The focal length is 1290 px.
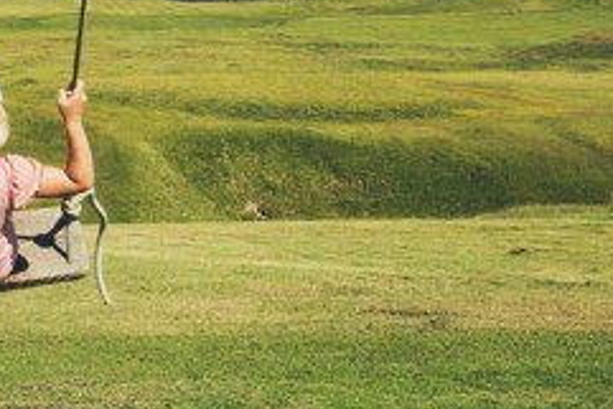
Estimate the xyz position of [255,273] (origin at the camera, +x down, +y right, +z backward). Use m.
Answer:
(2.50, -1.86, -47.14)

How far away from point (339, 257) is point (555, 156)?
1257 inches

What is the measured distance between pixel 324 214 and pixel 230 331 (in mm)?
39890

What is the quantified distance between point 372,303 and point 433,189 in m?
37.1

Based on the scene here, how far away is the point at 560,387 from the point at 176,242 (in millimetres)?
29363

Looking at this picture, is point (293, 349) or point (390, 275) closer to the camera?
point (293, 349)

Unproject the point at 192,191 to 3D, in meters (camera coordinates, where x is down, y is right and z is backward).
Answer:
(-0.76, -6.88, -77.52)

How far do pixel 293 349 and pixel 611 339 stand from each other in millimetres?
8241

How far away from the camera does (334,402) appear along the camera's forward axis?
26475 millimetres

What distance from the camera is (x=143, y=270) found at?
4720 cm

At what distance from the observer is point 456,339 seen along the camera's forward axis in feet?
114

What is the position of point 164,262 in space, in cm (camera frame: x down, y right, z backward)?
(223, -542, -4905)

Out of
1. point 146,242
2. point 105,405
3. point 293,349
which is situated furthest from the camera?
point 146,242

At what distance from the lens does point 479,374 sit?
2980cm

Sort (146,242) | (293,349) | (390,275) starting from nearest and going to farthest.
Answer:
(293,349), (390,275), (146,242)

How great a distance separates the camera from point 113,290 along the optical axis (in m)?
43.5

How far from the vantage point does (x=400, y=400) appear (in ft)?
87.8

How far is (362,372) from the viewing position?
30.3 metres

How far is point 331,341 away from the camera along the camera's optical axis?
34.8m

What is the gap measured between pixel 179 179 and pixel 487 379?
50.9m

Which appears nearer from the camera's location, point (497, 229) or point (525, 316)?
point (525, 316)

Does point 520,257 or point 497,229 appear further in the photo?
point 497,229

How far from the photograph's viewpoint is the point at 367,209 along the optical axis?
76.2 meters
